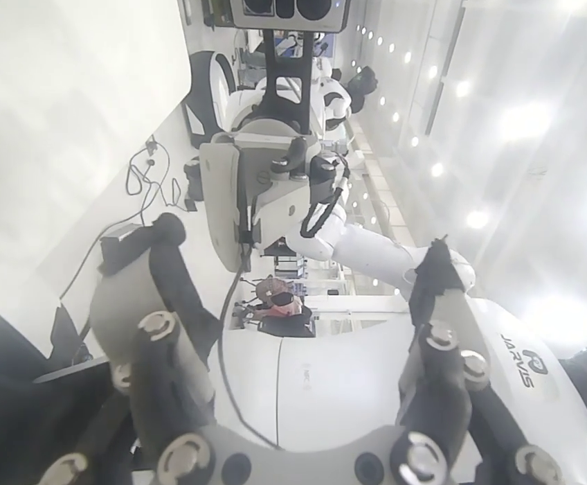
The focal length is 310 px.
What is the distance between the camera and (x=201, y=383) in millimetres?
82

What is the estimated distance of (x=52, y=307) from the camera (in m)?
0.748

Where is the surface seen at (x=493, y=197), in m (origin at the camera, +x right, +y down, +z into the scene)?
(2.727, -0.603, 4.011)

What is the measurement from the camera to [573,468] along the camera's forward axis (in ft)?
1.089

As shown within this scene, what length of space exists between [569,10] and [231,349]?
490.6 centimetres

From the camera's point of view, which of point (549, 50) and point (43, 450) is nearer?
point (43, 450)

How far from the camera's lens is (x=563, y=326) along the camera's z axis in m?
3.078

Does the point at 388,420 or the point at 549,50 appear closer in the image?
the point at 388,420

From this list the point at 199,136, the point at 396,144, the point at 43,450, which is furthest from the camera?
the point at 396,144

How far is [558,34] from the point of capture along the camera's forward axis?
3295mm

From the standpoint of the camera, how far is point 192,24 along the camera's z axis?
2.677m

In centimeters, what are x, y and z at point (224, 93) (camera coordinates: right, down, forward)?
(-52.0, -116.0, 248.5)

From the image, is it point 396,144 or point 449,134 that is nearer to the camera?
point 449,134

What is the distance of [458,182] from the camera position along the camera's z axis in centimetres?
460.3

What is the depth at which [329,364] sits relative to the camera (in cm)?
44.2

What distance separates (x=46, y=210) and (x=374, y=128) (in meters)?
6.838

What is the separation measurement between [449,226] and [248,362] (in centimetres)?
504.6

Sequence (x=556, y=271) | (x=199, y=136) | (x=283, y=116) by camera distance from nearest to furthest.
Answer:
1. (x=283, y=116)
2. (x=199, y=136)
3. (x=556, y=271)

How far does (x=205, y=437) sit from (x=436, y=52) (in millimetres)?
6504

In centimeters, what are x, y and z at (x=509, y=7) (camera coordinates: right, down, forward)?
(281.0, -300.8, 388.2)

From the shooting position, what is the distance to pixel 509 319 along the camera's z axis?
444mm

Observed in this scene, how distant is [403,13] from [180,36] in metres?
6.709

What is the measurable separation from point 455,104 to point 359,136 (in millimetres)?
2159
